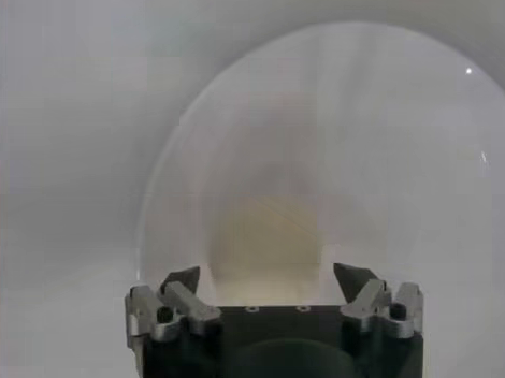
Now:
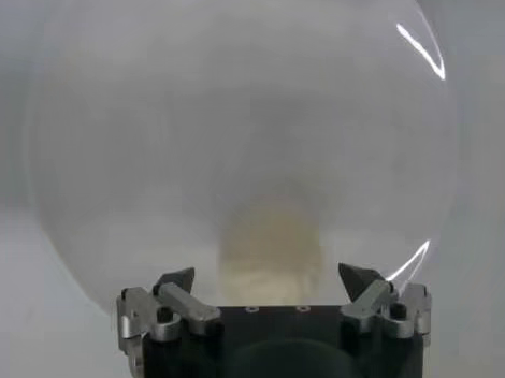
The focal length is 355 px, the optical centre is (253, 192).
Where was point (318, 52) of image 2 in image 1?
[407, 155]
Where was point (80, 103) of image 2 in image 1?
[184, 222]
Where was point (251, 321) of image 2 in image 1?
on the gripper
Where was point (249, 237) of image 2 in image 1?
hidden
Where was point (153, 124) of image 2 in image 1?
[250, 235]
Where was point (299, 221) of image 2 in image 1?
hidden
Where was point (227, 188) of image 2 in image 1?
[318, 293]
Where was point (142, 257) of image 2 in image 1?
hidden
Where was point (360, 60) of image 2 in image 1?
[448, 161]
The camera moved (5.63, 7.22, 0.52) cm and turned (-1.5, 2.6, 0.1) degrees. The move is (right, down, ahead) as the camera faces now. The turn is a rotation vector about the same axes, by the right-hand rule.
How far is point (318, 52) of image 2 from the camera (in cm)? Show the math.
Match in image 1: (407, 155)
Lens distortion: small
Corrected for the turn = (407, 155) rotated by (1.5, -2.6, -0.1) degrees = (389, 146)
Disparity in y = 146 - 52 = 94 px
Pixels from centre = 146 - 192 = -46 px
Depth = (focal length × move down - pixels from centre × move ahead) / disparity = (355 × 7.22 - (-46) × 0.52) / 94 = (2563.1 - (-23.92)) / 94 = 2587.02 / 94 = 27.5 cm
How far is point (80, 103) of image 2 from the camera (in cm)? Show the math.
Match in image 1: (184, 222)
Lens distortion: small
Corrected for the turn = (184, 222) rotated by (1.5, -2.6, -0.1) degrees = (167, 213)
Disparity in y = 213 - 103 = 110 px
Pixels from centre = 213 - 192 = 21 px
Depth = (focal length × move down - pixels from centre × move ahead) / disparity = (355 × 7.22 - 21 × 0.52) / 110 = (2563.1 - 10.92) / 110 = 2552.18 / 110 = 23.2 cm
